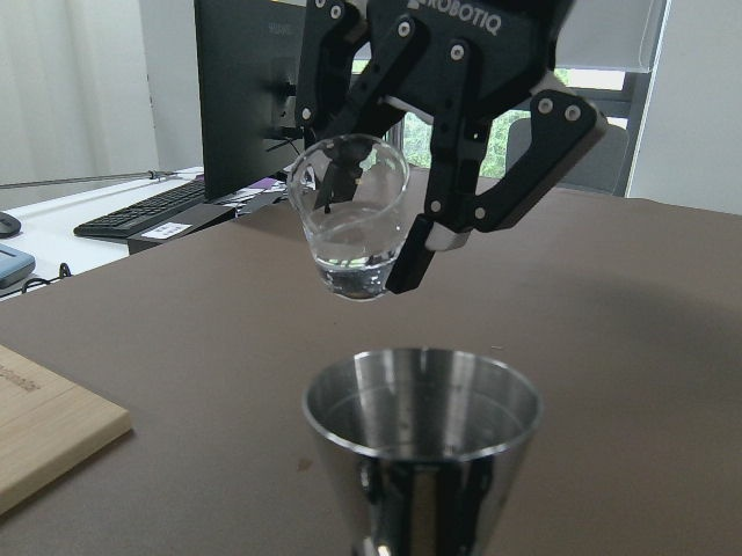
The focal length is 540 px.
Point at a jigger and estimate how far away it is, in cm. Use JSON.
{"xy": [423, 434], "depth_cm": 17.6}
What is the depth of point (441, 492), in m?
0.13
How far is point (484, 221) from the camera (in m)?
0.21
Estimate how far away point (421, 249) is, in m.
0.23
